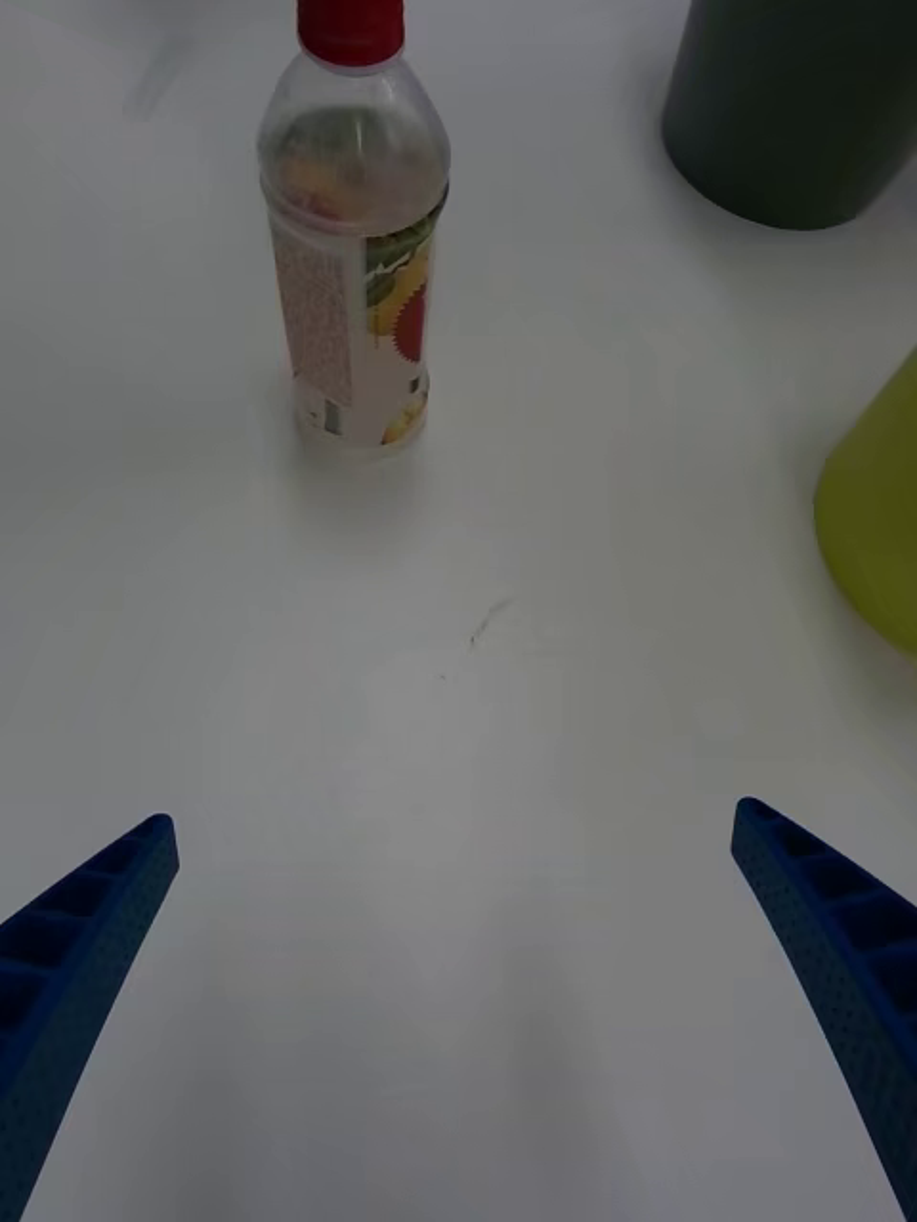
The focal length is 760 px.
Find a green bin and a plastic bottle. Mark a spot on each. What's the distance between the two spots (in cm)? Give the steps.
Green bin: at (877, 508), depth ~ 35.0 cm
Plastic bottle: at (356, 247), depth ~ 25.9 cm
Difference across the image ~ 24.6 cm
Depth difference = 35.0 - 25.9 = 9.1 cm
Total distance = sqrt(difference across the image**2 + depth difference**2) = sqrt(24.6**2 + 9.1**2) = 26.2 cm
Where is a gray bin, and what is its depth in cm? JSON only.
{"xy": [793, 105], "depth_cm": 41.0}
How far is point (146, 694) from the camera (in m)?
0.326
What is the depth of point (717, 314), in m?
0.446
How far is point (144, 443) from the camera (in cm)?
36.9
